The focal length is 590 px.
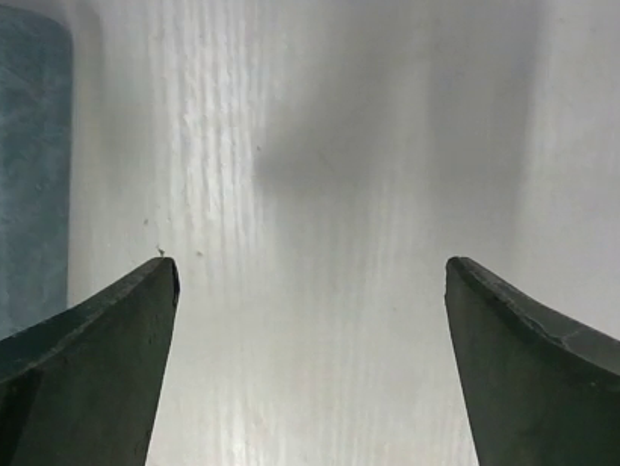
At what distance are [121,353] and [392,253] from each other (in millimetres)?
99

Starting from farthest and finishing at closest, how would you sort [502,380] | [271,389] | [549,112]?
1. [271,389]
2. [549,112]
3. [502,380]

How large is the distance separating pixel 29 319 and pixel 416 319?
12.1cm

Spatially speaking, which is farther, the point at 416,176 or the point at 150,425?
the point at 416,176

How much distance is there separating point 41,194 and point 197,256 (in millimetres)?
52

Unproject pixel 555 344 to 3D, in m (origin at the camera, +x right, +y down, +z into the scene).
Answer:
(0.038, 0.017, 0.090)

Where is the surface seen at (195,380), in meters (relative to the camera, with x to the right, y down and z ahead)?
(-0.042, 0.054, 0.219)

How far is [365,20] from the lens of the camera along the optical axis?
159 millimetres

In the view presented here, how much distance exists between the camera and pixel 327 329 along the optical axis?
0.201 metres

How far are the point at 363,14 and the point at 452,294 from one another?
79 millimetres

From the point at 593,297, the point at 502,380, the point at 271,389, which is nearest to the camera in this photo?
the point at 502,380

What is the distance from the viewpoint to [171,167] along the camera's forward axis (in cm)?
18.6

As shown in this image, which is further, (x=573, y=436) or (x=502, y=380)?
(x=502, y=380)

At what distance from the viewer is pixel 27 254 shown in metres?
0.176

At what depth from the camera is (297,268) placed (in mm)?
194

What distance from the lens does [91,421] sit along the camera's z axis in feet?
0.311

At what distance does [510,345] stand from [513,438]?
0.016m

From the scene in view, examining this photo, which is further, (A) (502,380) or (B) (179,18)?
(B) (179,18)

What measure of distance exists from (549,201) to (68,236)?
0.504 ft

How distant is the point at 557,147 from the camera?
0.165 metres

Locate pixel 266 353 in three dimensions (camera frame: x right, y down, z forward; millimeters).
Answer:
(-15, 42, 209)

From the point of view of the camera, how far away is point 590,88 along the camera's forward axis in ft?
0.514

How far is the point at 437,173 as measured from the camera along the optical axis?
0.568ft
